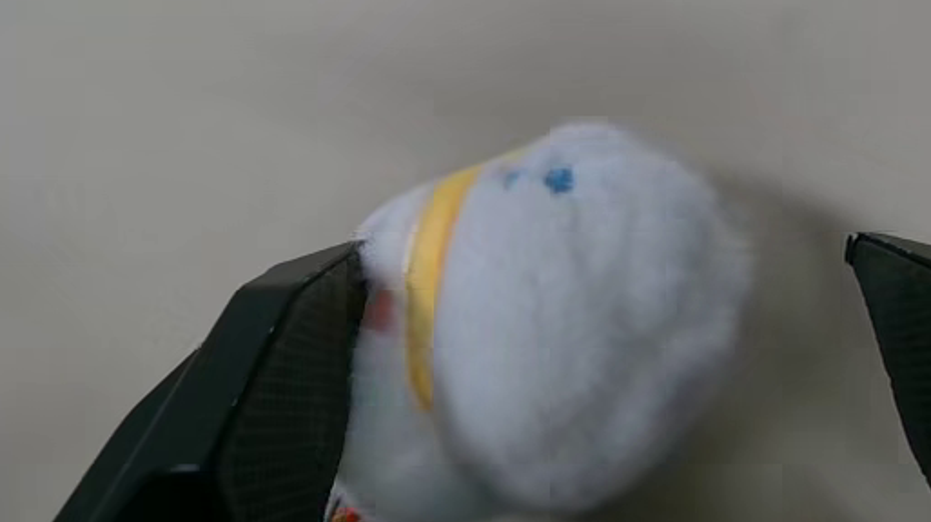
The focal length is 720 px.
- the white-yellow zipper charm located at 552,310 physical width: 4.8 cm
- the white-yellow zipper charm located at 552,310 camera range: 8.9 cm
